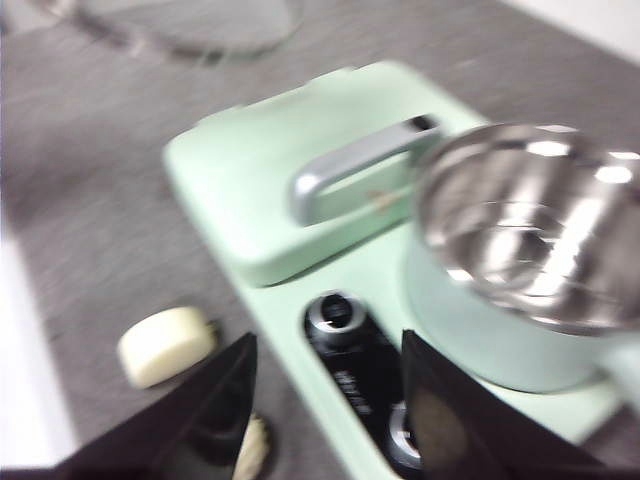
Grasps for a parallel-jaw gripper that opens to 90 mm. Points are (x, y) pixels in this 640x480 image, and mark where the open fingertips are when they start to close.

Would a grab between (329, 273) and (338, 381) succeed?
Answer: Yes

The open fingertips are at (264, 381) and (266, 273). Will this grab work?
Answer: No

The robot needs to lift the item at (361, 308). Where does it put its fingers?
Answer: [[332, 283], [342, 367]]

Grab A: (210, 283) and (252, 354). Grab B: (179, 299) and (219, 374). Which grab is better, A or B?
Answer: B

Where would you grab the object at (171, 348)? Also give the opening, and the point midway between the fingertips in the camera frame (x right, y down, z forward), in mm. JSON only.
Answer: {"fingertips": [[117, 392], [215, 311]], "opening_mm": 89, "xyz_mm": [-122, 86, 347]}

